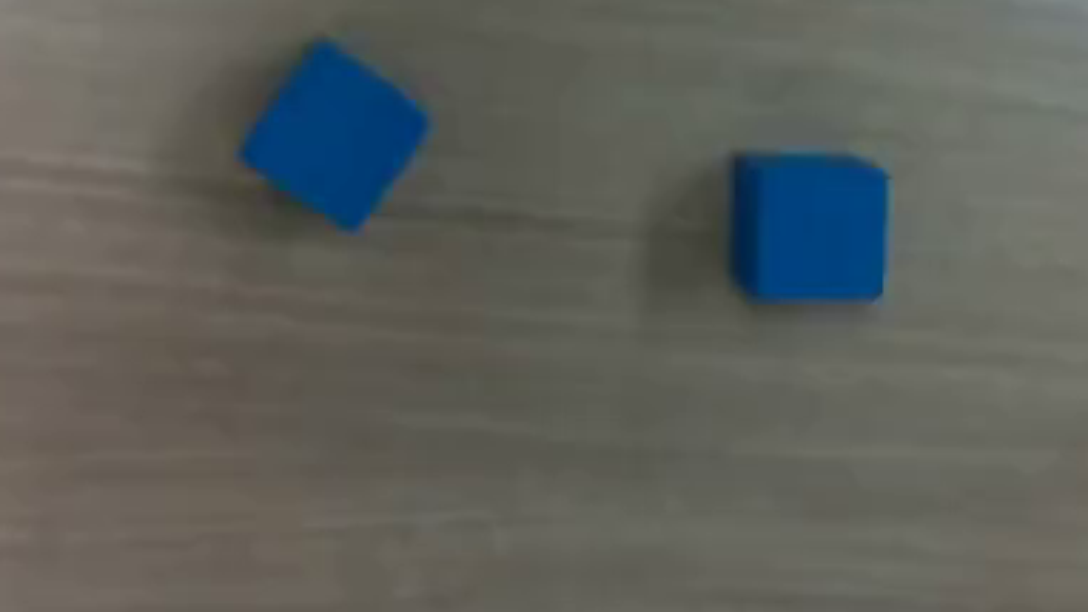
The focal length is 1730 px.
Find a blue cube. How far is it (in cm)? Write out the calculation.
Position in the image: (340, 132)
Endpoints: (294, 198), (378, 77)
Size in the image = √((378 - 294)² + (198 - 77)²) = 147 px
Real size ≈ 2.6 cm
Depth = focal length · real size / size in the image = 1730 · 2.6 / 147 = 30.6 cm
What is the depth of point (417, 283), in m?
0.34
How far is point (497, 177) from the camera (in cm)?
34.5
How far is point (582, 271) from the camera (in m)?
0.35
